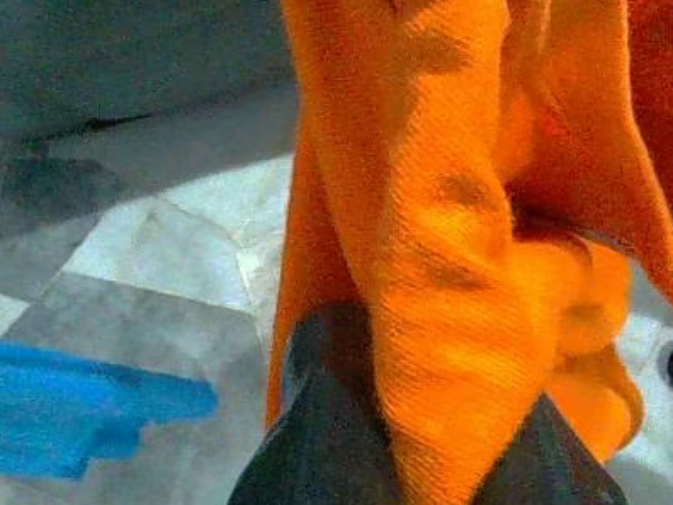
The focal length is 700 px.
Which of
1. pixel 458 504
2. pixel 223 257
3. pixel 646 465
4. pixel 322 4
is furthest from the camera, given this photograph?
pixel 223 257

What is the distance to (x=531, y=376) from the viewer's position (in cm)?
6.5

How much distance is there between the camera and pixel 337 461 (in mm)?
59

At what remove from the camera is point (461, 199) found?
6.4cm

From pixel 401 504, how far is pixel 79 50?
76.9cm

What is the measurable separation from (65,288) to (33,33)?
37.1cm

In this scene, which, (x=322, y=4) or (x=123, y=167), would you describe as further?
(x=123, y=167)

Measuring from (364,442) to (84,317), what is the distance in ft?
3.049

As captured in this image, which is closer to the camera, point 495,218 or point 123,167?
point 495,218

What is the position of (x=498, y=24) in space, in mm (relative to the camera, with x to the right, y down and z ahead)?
(15, -22, 67)

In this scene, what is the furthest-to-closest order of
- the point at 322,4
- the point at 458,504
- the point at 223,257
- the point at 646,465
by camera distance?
1. the point at 223,257
2. the point at 646,465
3. the point at 322,4
4. the point at 458,504

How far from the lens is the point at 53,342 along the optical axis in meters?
0.929

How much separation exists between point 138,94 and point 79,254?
0.243m

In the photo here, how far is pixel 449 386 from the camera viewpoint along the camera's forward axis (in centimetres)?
6.1

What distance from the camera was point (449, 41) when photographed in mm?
65

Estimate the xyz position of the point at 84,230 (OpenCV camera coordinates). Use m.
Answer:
(-0.350, -0.029, 0.969)

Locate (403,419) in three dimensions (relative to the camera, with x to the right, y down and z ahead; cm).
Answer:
(0.6, 1.5, 6.1)

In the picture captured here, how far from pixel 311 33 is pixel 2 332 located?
1.002 metres

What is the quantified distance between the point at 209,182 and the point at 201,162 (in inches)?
1.36

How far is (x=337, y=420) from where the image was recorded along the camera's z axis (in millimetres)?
63

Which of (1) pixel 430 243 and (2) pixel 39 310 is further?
(2) pixel 39 310

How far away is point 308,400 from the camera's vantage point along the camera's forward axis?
6.6 centimetres

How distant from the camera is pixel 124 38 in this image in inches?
28.87
